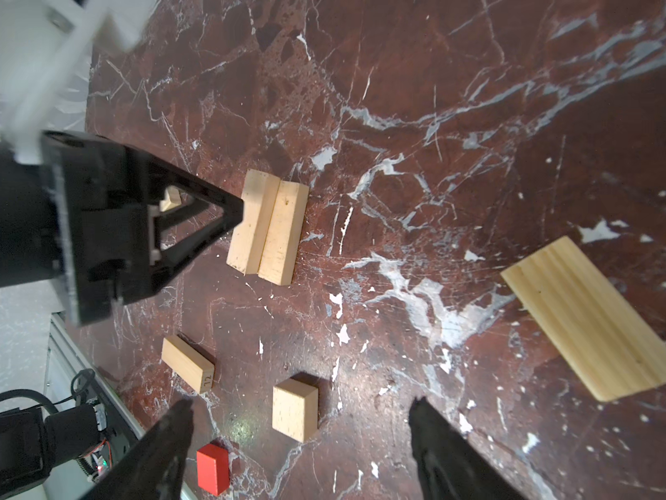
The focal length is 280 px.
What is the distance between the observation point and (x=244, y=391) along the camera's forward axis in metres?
0.251

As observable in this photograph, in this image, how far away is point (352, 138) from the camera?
0.206 m

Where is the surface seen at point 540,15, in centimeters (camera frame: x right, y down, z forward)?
(10.3, -11.1, 15.8)

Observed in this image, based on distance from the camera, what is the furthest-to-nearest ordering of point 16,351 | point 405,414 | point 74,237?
point 16,351 > point 405,414 > point 74,237

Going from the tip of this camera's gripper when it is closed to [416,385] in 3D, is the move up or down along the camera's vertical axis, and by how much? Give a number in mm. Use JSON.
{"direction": "down", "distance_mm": 26}

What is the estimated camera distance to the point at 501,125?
16.4 centimetres

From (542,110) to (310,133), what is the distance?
14.2cm

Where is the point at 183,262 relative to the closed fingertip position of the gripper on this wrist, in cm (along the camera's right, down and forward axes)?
(-7.0, -4.5, 5.3)

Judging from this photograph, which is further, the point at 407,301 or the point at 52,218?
the point at 407,301

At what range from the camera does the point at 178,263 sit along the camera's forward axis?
5.62 inches

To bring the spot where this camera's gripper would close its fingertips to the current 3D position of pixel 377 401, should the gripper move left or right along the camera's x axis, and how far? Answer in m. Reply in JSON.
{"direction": "right", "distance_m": 0.041}

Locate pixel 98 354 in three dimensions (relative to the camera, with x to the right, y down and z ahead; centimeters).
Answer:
(-38.5, 16.1, 41.4)

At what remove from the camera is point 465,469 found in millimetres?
69

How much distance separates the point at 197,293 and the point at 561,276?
294mm

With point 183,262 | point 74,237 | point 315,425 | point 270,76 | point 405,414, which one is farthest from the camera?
point 270,76

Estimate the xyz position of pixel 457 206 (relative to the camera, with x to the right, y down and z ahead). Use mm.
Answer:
(70, -24, 172)

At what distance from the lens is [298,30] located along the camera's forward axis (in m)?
0.233

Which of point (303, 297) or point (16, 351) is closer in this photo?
point (303, 297)

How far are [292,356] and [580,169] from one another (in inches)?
8.03

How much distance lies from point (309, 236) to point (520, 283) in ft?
0.438

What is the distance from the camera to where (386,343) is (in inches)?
7.46

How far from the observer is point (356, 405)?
0.648 feet

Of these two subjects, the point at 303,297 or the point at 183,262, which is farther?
the point at 303,297

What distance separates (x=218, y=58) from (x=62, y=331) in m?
0.593

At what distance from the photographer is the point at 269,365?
0.237 meters

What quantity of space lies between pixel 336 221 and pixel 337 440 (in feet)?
0.486

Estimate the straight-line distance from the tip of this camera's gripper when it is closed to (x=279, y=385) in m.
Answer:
0.130
